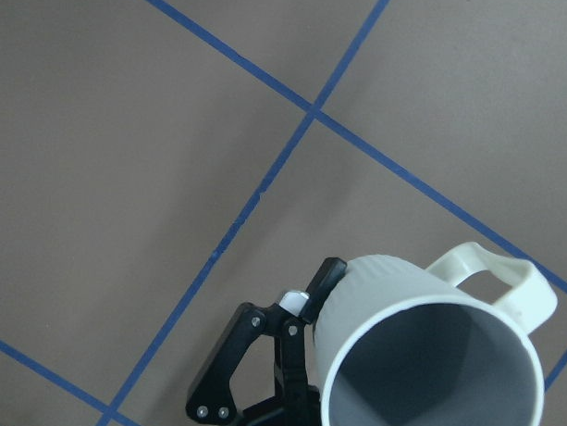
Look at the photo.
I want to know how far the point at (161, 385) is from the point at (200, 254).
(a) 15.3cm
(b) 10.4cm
(a)

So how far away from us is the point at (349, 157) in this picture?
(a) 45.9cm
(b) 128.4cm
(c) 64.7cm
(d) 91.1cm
(a)

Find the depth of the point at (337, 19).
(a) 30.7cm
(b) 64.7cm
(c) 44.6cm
(c)

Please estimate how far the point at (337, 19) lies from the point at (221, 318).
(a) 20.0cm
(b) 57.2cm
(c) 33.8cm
(c)

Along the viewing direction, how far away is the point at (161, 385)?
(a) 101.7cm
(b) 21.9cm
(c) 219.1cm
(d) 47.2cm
(d)

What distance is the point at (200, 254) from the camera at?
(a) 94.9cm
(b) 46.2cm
(b)

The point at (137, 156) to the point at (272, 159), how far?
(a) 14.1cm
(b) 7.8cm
(a)

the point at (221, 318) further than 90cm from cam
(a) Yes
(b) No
(b)

